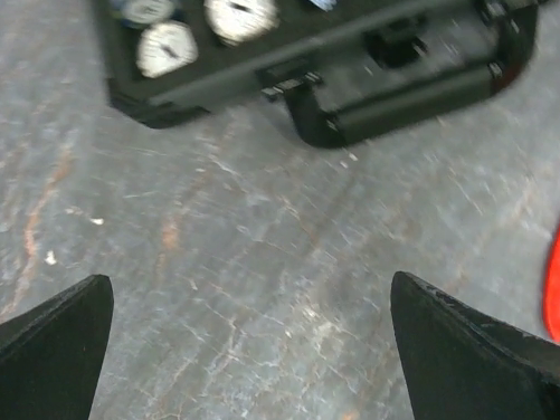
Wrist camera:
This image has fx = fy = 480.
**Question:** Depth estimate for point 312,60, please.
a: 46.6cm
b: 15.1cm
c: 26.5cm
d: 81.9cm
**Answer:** c: 26.5cm

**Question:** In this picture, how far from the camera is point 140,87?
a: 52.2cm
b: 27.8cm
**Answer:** b: 27.8cm

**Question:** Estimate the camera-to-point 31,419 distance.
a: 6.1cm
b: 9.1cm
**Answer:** b: 9.1cm

